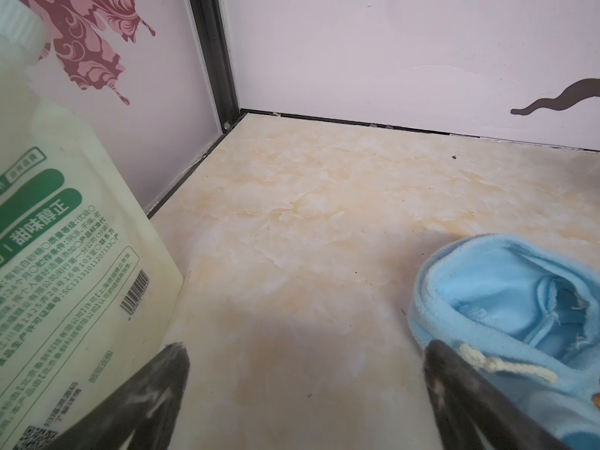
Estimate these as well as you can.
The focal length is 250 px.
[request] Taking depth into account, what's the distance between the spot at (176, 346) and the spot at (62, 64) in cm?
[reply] 28.8 cm.
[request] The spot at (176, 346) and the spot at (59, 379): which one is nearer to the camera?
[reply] The spot at (176, 346).
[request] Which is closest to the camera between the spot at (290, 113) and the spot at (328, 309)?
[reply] The spot at (328, 309).
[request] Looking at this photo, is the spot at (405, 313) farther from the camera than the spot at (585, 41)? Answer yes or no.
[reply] No.
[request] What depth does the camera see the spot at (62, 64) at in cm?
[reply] 23.0 cm.
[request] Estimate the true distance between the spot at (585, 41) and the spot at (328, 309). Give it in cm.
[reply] 44.2 cm.
